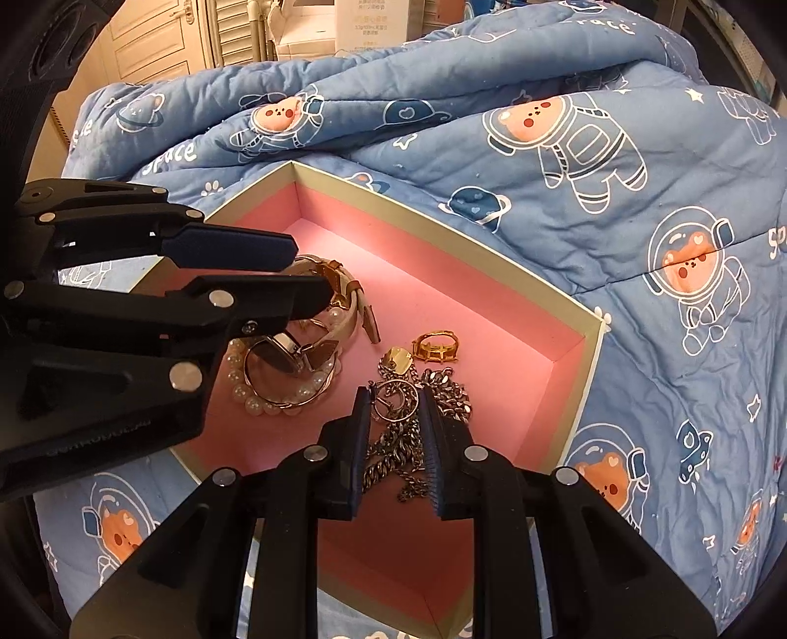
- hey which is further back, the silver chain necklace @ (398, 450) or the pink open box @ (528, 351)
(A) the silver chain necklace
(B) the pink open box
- (B)
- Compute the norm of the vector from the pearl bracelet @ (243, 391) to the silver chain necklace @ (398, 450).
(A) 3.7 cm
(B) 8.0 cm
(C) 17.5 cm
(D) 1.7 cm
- (B)
